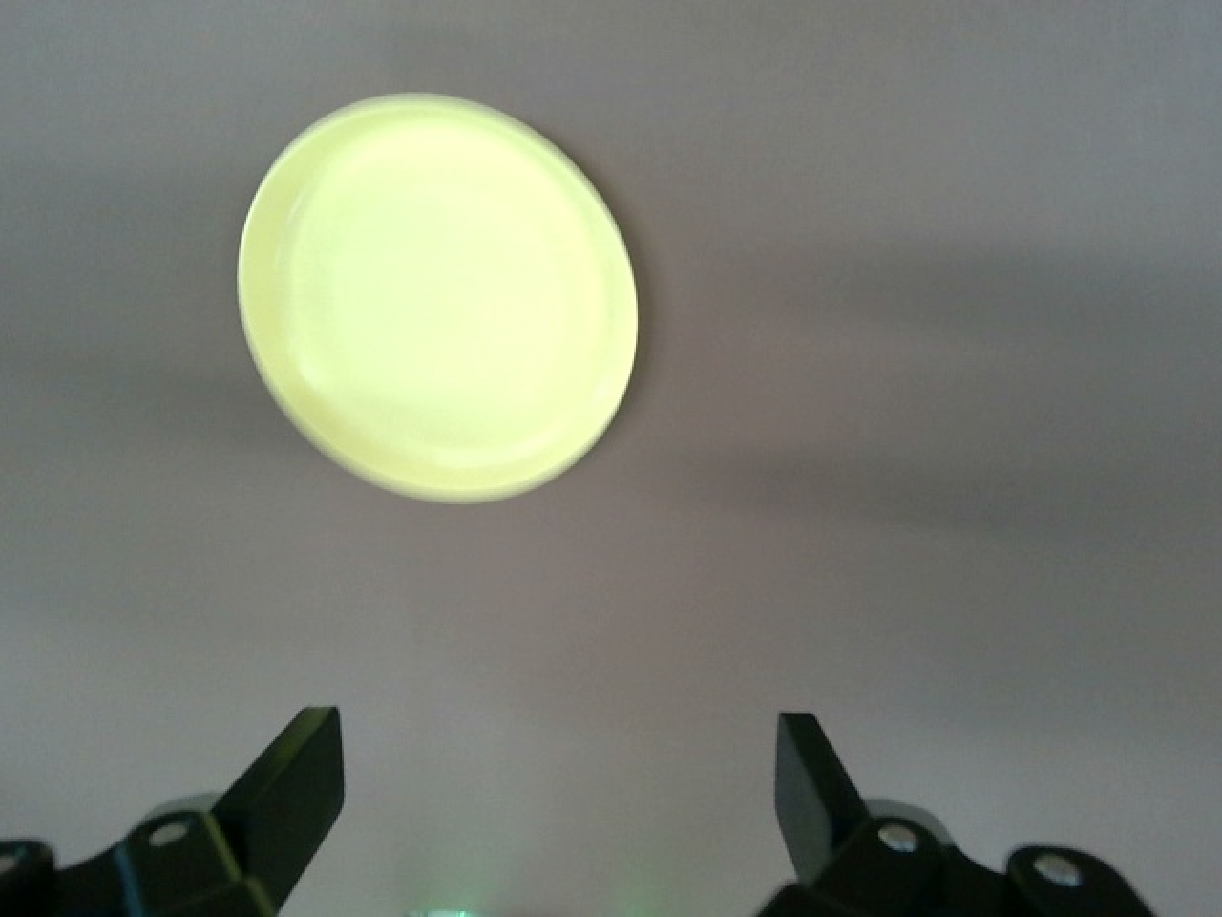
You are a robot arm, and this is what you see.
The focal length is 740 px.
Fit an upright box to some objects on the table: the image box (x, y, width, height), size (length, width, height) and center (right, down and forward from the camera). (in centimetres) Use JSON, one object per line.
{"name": "yellow plate", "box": [239, 96, 399, 406], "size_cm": [18.5, 18.0, 1.5], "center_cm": [-8.1, -6.7, 35.0]}

